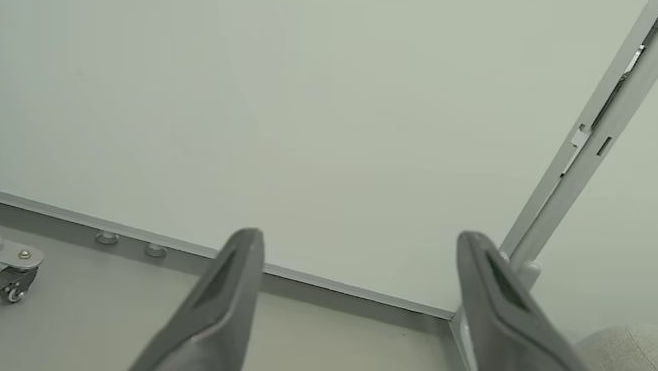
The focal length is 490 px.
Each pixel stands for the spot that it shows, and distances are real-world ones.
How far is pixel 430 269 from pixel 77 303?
58.9cm

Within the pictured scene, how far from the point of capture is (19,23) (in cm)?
67.7

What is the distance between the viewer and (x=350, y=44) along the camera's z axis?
0.708 metres

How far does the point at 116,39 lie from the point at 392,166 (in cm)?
44.1

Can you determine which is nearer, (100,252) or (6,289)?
(6,289)

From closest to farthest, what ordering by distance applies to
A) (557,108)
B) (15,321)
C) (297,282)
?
(15,321)
(557,108)
(297,282)

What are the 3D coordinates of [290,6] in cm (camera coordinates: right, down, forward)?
(-5.1, -24.1, 68.3)

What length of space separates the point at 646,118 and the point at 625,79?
0.077 m

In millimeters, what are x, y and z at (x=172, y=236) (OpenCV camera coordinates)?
(-263, 87, 835)

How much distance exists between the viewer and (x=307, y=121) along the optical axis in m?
0.755

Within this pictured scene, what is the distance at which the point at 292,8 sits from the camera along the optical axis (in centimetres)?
68.4

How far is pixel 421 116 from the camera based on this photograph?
0.760m

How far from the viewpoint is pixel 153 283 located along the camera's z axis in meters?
0.840

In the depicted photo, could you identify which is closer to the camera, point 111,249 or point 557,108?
point 557,108

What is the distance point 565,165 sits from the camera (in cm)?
80.8

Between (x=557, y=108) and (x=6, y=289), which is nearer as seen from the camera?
(x=6, y=289)

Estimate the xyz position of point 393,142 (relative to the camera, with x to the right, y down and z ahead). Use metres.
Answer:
(0.103, -0.067, 0.776)

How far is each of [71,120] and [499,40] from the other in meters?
0.636

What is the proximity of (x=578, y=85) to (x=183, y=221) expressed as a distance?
66.4cm

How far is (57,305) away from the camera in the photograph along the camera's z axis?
731 mm

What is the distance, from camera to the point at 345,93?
73.9 centimetres

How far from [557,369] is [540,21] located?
0.738m

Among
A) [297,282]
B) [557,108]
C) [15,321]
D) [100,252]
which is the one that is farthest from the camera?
[297,282]
